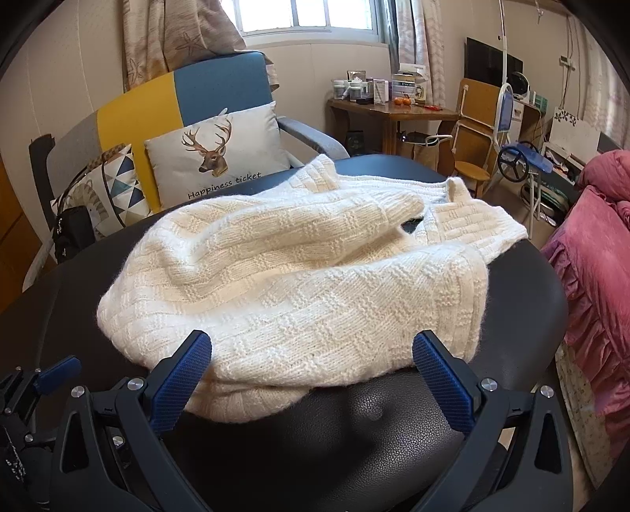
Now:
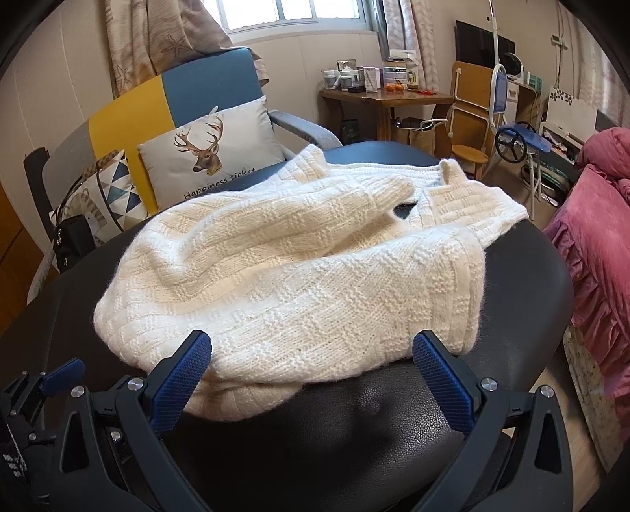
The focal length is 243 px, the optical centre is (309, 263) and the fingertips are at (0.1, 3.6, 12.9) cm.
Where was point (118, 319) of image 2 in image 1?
[124, 316]
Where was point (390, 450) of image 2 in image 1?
[391, 454]
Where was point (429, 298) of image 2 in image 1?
[436, 310]
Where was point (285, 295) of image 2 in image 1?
[299, 301]
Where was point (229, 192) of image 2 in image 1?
[241, 196]
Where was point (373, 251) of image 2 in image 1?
[385, 263]
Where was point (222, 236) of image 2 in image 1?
[237, 240]
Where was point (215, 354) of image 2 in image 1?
[227, 356]
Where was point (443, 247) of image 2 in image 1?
[450, 263]
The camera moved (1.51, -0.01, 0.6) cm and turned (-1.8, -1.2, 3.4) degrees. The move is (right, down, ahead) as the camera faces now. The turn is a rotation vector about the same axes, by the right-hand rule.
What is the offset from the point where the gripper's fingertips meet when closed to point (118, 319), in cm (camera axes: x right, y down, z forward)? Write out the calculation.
Same point in image 1: (124, 316)
Lens distortion: too large to triangulate
Depth ~ 16.4 cm
Right of the camera ~ -17.2 cm
Down from the camera ~ 5.0 cm
Offset = (right, down, depth) - fingertips = (-17.2, 5.0, 16.4) - (0.1, 3.6, 12.9) = (-17.3, 1.4, 3.5) cm
Between the fingers? no
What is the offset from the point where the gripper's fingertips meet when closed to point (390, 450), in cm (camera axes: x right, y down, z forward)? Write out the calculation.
Same point in image 1: (391, 454)
Lens distortion: too large to triangulate
Depth ~ 13.3 cm
Right of the camera ~ 6.0 cm
Down from the camera ~ 13.9 cm
Offset = (right, down, depth) - fingertips = (6.0, 13.9, 13.3) - (0.1, 3.6, 12.9) = (5.9, 10.3, 0.4) cm
Between the fingers? no
